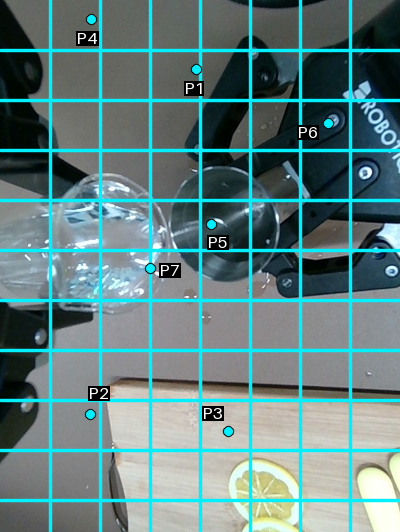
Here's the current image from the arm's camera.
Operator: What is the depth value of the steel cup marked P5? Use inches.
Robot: 6.1 inches or so.
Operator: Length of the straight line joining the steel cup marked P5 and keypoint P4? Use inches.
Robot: Approximately 11.1 inches.
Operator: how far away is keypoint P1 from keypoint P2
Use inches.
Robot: Roughly 13.2 inches.
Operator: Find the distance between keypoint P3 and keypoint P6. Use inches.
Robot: Just about 9.7 inches.
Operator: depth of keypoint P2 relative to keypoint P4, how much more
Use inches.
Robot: 2.0 inches behind.
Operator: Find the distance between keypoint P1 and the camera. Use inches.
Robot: Roughly 11.6 inches.
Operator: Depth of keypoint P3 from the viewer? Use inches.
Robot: 11.7 inches or so.
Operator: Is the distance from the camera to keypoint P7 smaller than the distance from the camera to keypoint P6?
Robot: No.
